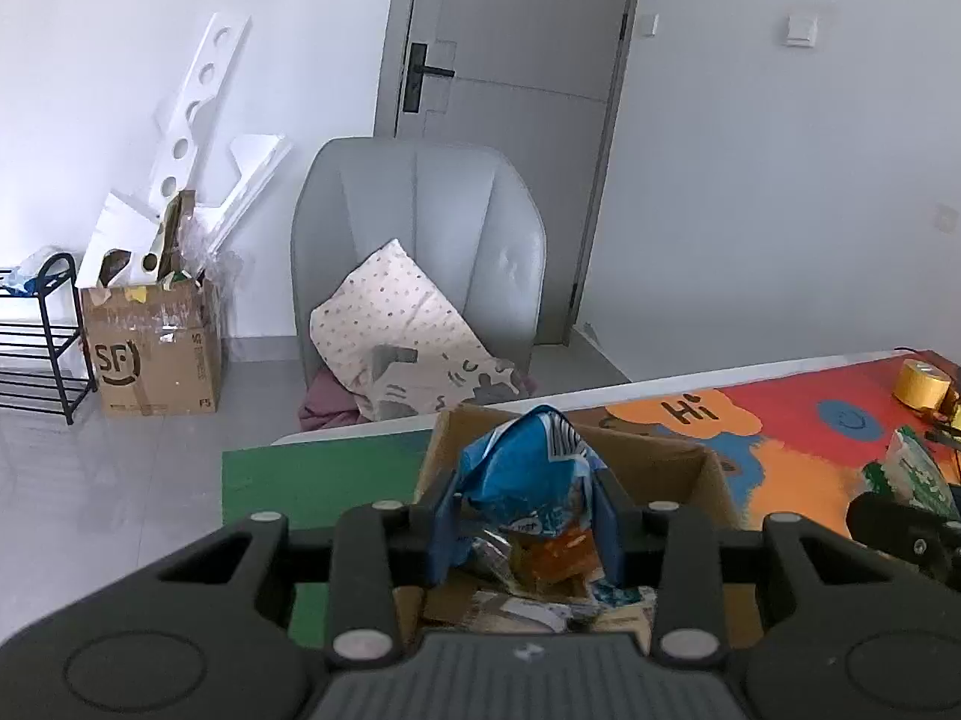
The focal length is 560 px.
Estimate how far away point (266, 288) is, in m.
1.74
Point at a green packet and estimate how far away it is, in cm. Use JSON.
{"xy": [908, 475], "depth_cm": 18.2}
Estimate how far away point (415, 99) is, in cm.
168.0
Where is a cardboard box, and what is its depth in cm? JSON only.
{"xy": [151, 339], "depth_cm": 135.1}
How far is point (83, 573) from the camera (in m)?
0.91
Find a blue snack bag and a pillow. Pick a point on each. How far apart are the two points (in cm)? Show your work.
Blue snack bag: at (530, 475), depth ≈ 14.3 cm
Pillow: at (388, 303), depth ≈ 95.8 cm
Gap in the image plane ≈ 26.9 cm
Depth gap = 95.8 - 14.3 = 81.5 cm
Total distance = sqrt(gap in the image plane^2 + depth gap^2) = sqrt(26.9^2 + 81.5^2) = 85.8 cm
